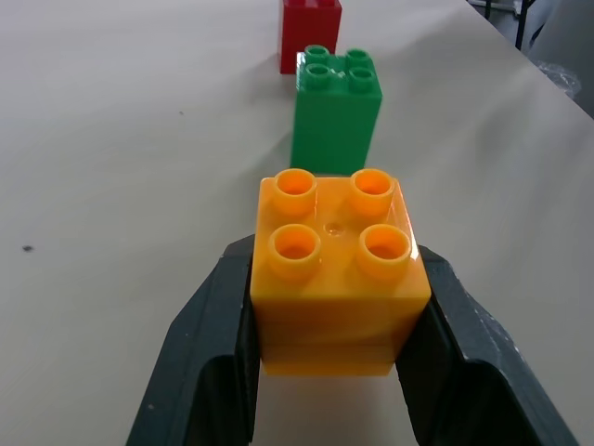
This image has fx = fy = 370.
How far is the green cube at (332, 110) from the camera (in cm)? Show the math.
Physical size ≈ 3.1 cm
Endpoints: (295, 108), (378, 114)
Size in pixels = √((378 − 295)² + (114 − 108)²) = 83 px
Distance from the camera = focal length × physical size ÷ size in pixels = 370 × 3.1 ÷ 83 = 13.8 cm
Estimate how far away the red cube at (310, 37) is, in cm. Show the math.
Physical size ≈ 3.1 cm
Endpoints: (281, 37), (337, 37)
Size in pixels = 337 − 281 = 56 px
Distance from the camera = focal length × physical size ÷ size in pixels = 370 × 3.1 ÷ 56 = 20.5 cm
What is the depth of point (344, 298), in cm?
6.5
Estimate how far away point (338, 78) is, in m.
0.137
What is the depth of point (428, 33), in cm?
26.4
